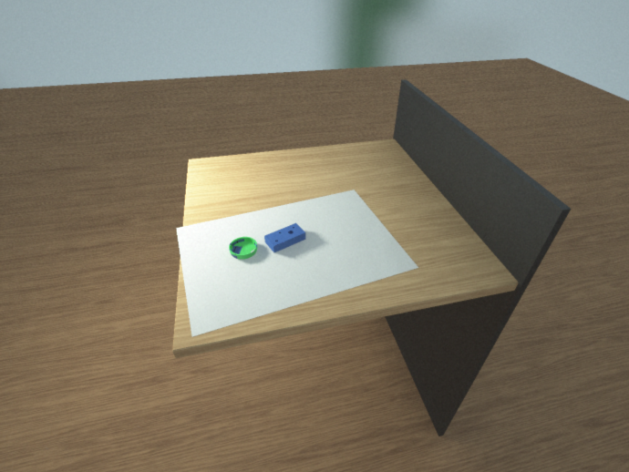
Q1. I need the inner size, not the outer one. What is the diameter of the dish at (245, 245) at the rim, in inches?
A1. 2.5 in

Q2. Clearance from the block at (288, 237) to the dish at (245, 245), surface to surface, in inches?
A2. 0.9 in

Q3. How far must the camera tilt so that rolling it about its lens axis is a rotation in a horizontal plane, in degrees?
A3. 49 degrees

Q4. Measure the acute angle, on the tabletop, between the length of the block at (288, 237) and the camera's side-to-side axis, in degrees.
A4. 34 degrees

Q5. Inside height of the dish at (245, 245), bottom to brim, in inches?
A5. 0.5 in

